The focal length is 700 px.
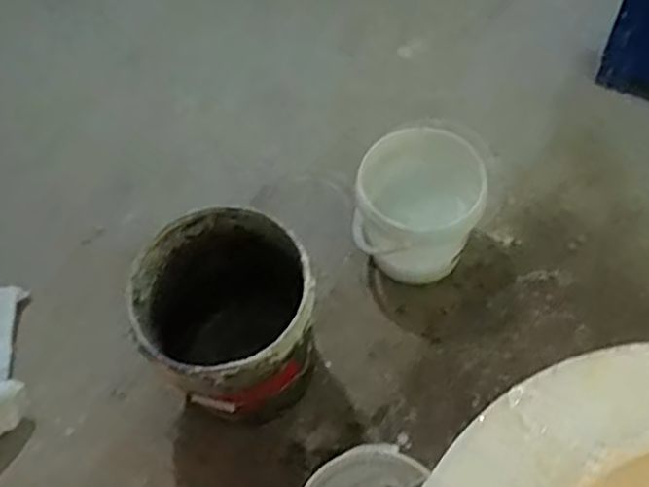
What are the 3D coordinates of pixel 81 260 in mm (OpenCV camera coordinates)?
(-604, 42, 1739)

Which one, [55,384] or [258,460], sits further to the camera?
[55,384]

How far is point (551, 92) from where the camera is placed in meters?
1.913

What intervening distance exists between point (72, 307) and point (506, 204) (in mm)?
1084

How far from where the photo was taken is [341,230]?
6.025 feet

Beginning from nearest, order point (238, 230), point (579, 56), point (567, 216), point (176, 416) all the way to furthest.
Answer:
point (238, 230), point (176, 416), point (567, 216), point (579, 56)

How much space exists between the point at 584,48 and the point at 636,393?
1.706 m

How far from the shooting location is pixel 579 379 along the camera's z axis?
553 millimetres

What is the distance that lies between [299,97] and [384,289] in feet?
2.210

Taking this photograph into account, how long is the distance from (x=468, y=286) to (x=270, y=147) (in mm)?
636

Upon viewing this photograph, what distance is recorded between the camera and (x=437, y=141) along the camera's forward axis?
1.418 metres

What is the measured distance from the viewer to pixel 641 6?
5.394 ft

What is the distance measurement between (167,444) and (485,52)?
4.618 feet

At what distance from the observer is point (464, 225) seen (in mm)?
1416

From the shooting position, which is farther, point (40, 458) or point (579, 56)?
point (579, 56)

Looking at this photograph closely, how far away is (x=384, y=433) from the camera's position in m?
1.446

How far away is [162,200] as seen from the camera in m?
1.781

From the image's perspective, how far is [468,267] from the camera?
163.1 centimetres

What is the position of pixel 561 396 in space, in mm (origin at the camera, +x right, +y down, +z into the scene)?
(187, 121, 544)

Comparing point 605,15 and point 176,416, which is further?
point 605,15

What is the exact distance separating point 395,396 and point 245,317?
36.3 centimetres

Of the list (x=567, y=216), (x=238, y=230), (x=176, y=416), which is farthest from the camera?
(x=567, y=216)

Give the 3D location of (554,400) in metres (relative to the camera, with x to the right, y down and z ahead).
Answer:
(0.181, 0.124, 0.544)
